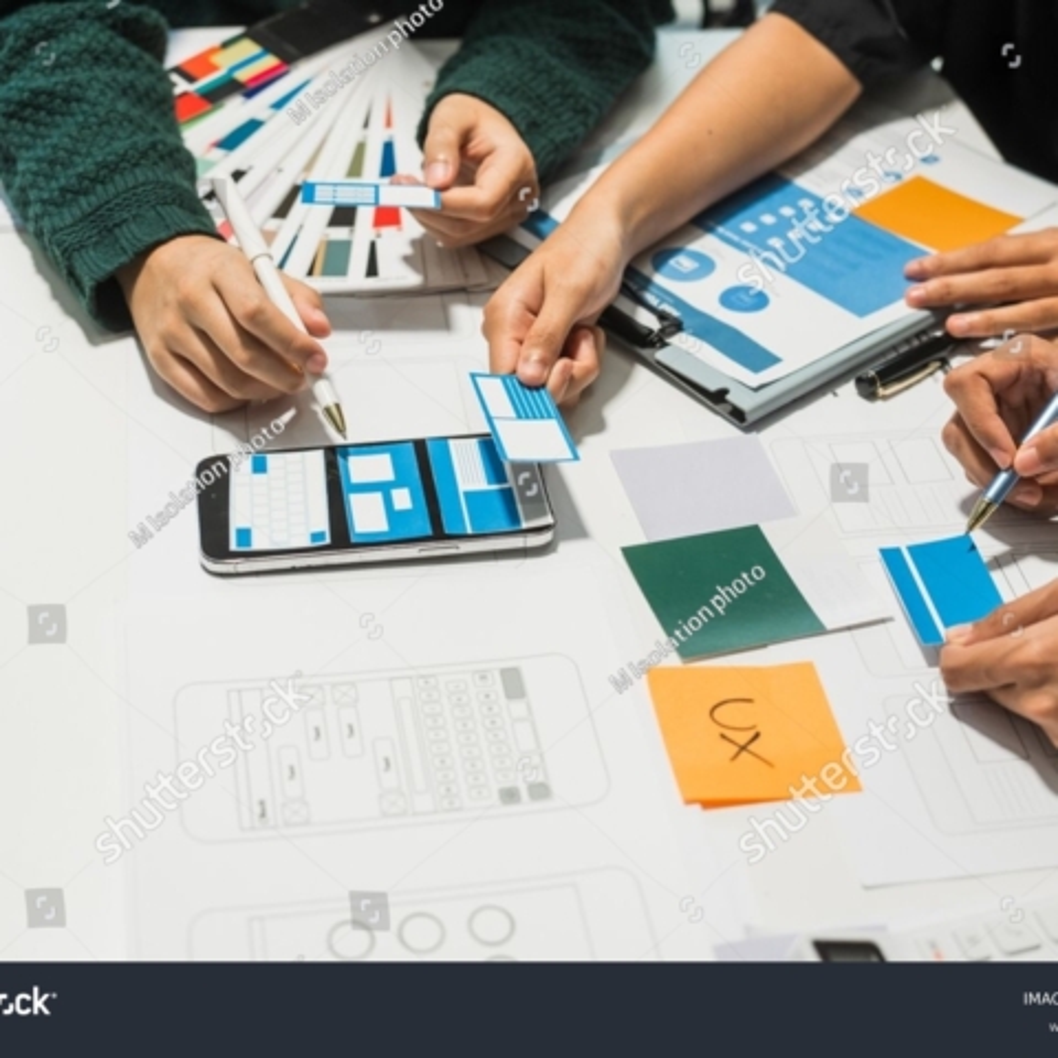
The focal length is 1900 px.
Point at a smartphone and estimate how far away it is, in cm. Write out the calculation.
Pixel: (369, 505)
Opposite edges: (201, 514), (545, 497)
Apparent size = sqrt((545 - 201)**2 + (514 - 497)**2) = 344 px
Physical size ~ 14.6 cm
Distance from the camera = focal length * physical size / apparent size = 1900 * 14.6 / 344 = 80.6 cm
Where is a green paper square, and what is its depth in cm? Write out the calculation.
Pixel: (702, 598)
Opposite edges: (624, 558), (825, 629)
Apparent size = sqrt((825 - 624)**2 + (629 - 558)**2) = 213 px
Physical size ~ 9.0 cm
Distance from the camera = focal length * physical size / apparent size = 1900 * 9.0 / 213 = 80.3 cm
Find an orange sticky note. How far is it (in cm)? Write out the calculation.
Pixel: (750, 735)
Opposite edges: (655, 708), (851, 761)
Apparent size = sqrt((851 - 655)**2 + (761 - 708)**2) = 203 px
Physical size ~ 8.0 cm
Distance from the camera = focal length * physical size / apparent size = 1900 * 8.0 / 203 = 74.9 cm
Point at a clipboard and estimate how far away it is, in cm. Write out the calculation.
Pixel: (706, 378)
Opposite edges: (481, 245), (935, 325)
Apparent size = sqrt((935 - 481)**2 + (325 - 245)**2) = 461 px
Physical size ~ 21.7 cm
Distance from the camera = focal length * physical size / apparent size = 1900 * 21.7 / 461 = 89.4 cm
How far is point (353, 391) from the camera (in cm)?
87.6
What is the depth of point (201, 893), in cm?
69.6
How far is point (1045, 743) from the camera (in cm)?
76.3
